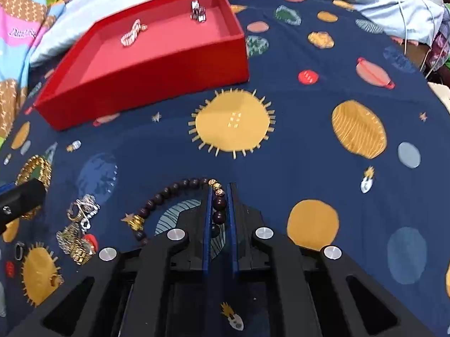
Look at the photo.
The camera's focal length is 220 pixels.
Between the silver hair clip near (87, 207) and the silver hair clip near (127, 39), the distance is twenty-eight centimetres.
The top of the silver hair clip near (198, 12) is two centimetres above the work surface.
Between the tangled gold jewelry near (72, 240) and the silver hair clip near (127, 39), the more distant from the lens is the silver hair clip.
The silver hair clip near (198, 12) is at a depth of thirty-one centimetres.
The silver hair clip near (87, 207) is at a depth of sixteen centimetres.
